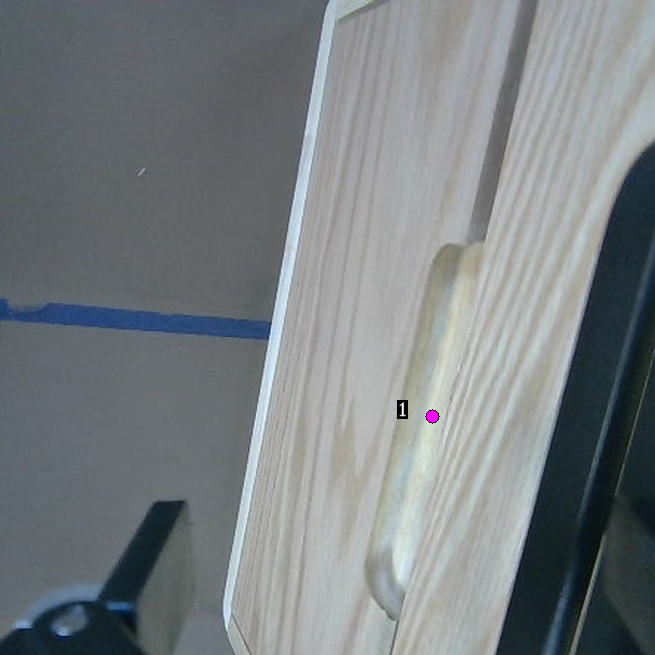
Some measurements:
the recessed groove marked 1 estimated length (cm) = 12.3
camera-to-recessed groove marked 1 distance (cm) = 22.4
